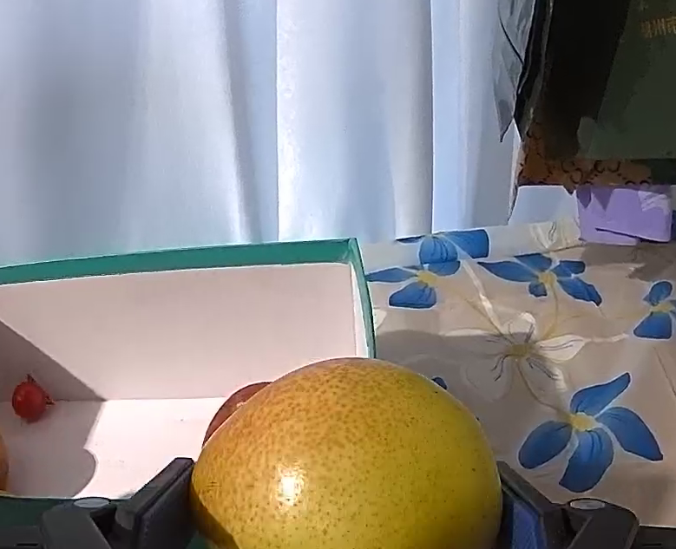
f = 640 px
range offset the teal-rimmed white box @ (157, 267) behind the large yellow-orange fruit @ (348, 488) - 28 cm
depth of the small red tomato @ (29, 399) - 40 cm
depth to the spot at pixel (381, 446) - 10 cm
